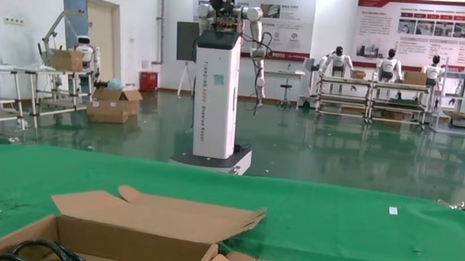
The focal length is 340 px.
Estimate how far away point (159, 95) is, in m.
7.141
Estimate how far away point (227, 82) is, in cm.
247.1
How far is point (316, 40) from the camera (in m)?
6.527
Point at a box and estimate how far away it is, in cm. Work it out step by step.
Pixel: (110, 107)
Opposite edges: (87, 105), (137, 106)
Apparent span = √((137 − 87)² + (106 − 105)²) = 50 px
Actual span ≈ 70.3 cm
Depth = focal length × actual span ÷ apparent span = 340 × 70.3 ÷ 50 = 478.0 cm
